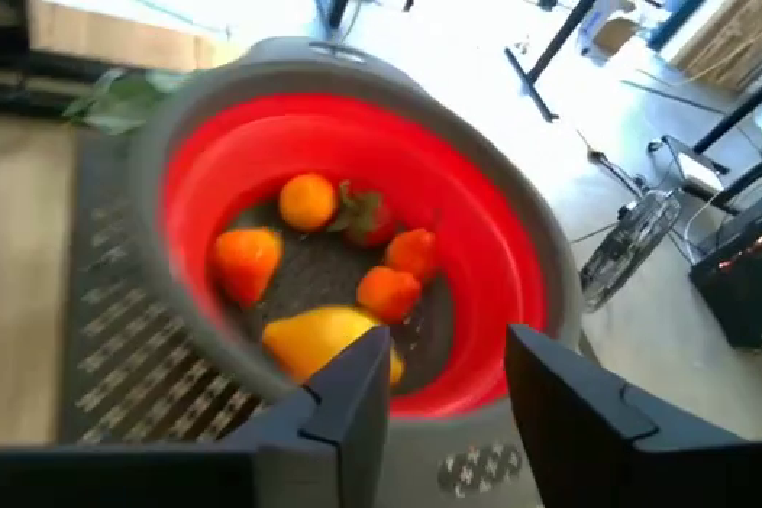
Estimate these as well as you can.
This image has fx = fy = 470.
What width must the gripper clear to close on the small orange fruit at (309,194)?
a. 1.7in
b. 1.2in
b
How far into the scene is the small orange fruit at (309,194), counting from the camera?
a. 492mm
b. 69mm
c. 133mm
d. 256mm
d
